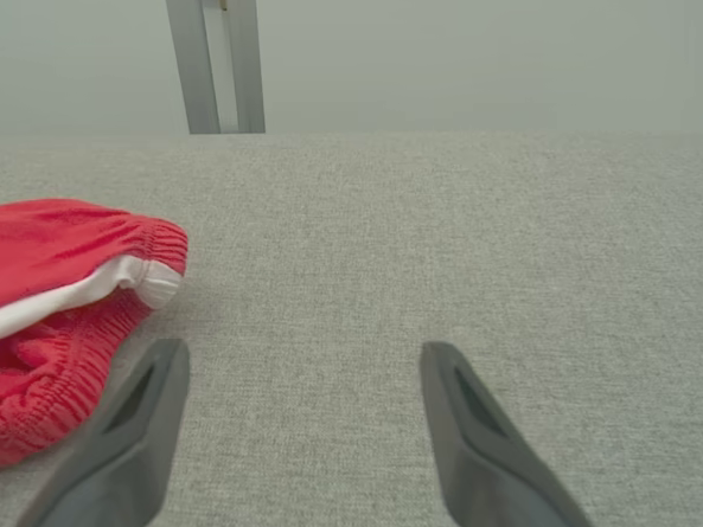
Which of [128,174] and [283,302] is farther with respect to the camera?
[128,174]

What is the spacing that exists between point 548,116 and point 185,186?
1.687 ft

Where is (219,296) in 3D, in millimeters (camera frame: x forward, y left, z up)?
(241, 55, -14)

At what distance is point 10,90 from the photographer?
675 millimetres

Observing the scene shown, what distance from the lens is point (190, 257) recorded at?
26.4 cm

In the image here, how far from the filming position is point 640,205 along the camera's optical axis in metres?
0.321

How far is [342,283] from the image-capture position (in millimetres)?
251

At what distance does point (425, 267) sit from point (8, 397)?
0.173 metres

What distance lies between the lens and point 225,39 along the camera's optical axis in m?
0.665

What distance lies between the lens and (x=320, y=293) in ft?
0.803

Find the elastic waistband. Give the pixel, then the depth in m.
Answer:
(57, 381), 0.167 m

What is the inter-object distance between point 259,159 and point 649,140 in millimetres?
259

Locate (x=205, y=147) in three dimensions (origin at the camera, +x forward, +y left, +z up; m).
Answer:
(0.386, 0.096, 0.077)

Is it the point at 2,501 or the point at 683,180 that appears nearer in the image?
the point at 2,501

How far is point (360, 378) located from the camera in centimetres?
20.7

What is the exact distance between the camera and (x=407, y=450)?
184 millimetres

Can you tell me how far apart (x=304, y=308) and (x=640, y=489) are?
129 millimetres

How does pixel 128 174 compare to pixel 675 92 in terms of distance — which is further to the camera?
pixel 675 92
